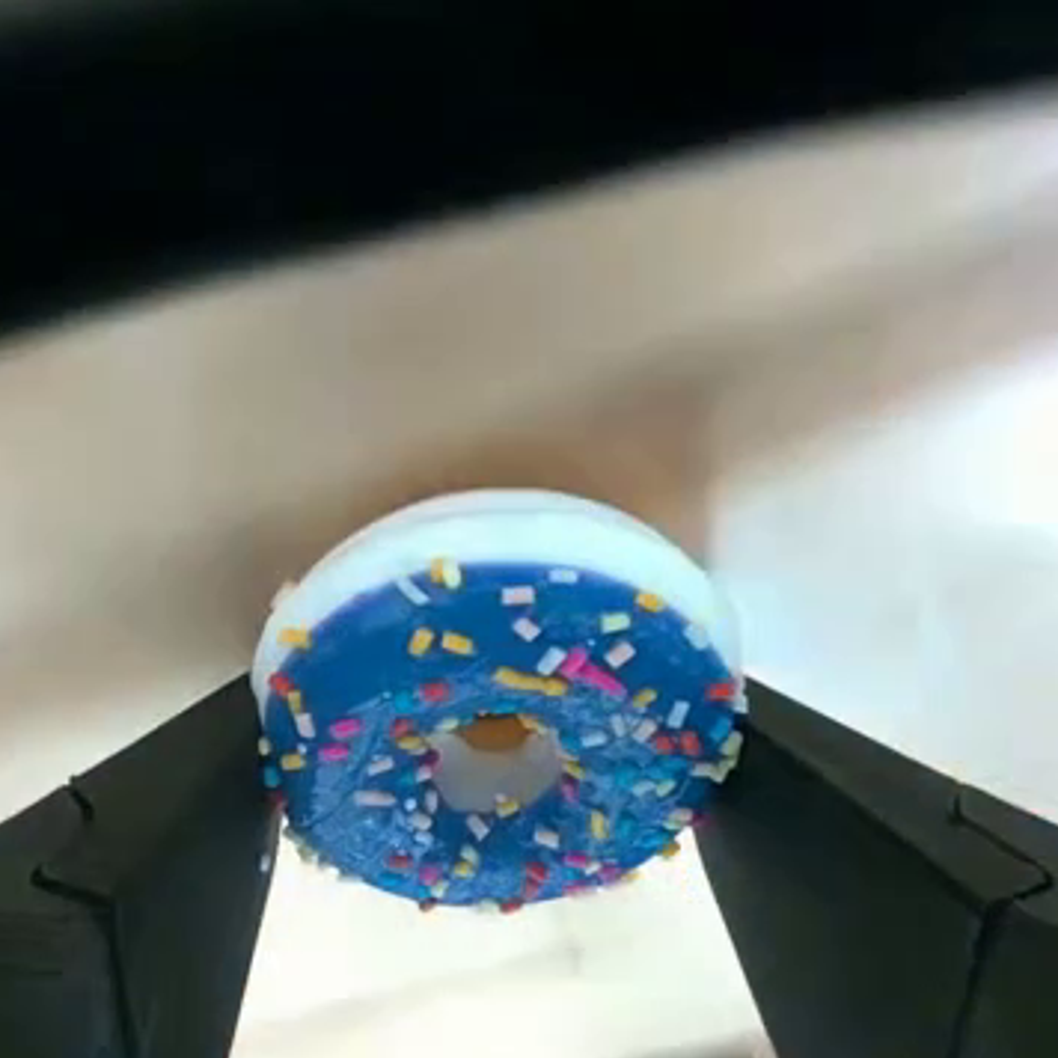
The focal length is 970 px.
Operator: The tiny blue donut less wide than 0.06 m?
Options: No | Yes
Robot: Yes
Operator: please estimate depth for the tiny blue donut
Options: 0.041 m | 0.086 m
Robot: 0.086 m
